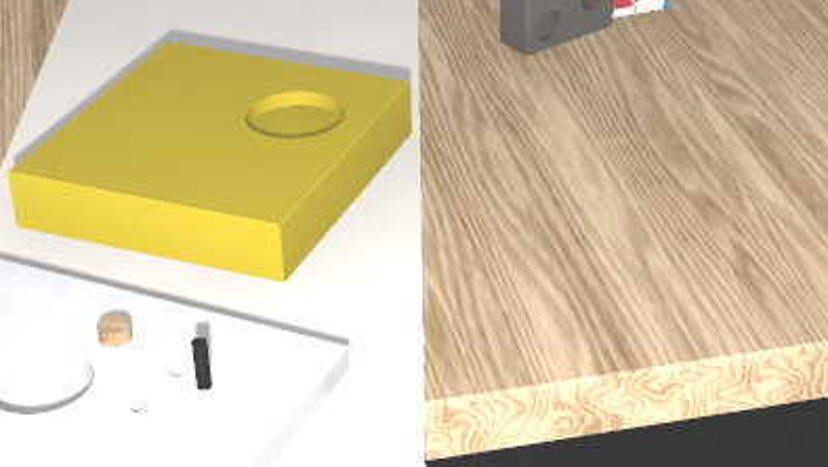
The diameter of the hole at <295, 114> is 0.047m.
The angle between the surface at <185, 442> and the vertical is 90 degrees.
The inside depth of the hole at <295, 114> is 0.007m.
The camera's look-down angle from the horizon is 32 degrees.
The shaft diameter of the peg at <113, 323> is 0.013m.
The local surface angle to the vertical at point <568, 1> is 1 degree.
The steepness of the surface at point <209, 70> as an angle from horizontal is 0 degrees.
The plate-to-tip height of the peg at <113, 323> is 0.007m.
